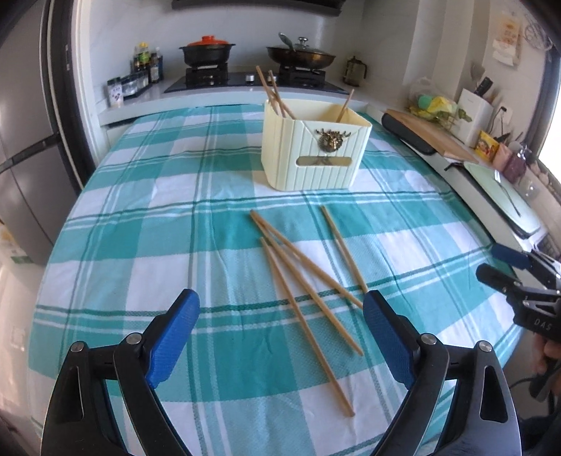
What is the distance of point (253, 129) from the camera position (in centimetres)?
53.2

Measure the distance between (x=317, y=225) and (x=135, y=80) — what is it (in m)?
0.916

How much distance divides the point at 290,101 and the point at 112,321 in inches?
17.16

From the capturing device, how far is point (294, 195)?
36.1cm

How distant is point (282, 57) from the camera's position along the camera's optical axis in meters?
0.756

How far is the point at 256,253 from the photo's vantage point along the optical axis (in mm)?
275

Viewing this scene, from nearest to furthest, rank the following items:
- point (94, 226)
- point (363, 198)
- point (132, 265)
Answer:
point (132, 265), point (94, 226), point (363, 198)

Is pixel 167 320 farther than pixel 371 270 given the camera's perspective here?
No

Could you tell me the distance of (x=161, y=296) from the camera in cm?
21.7

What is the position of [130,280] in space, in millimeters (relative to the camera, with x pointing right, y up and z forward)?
(-182, -63, 223)

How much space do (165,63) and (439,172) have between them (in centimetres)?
134.3

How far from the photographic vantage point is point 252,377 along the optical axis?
0.172 metres

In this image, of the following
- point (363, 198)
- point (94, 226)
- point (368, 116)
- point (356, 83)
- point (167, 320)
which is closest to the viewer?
point (167, 320)

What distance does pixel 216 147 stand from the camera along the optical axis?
0.453 metres

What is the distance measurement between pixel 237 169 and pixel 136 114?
21.19 inches

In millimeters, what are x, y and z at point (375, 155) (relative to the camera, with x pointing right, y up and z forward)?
(238, 182, 508)

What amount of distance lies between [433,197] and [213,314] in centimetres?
49.1

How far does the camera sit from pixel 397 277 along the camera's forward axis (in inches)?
10.51

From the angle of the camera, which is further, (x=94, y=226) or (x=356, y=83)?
(x=356, y=83)

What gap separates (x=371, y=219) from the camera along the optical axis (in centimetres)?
34.3

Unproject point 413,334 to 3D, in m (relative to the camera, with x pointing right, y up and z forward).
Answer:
(0.053, -0.043, 0.071)

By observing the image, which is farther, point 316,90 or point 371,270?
point 316,90

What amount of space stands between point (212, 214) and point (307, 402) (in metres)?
0.265
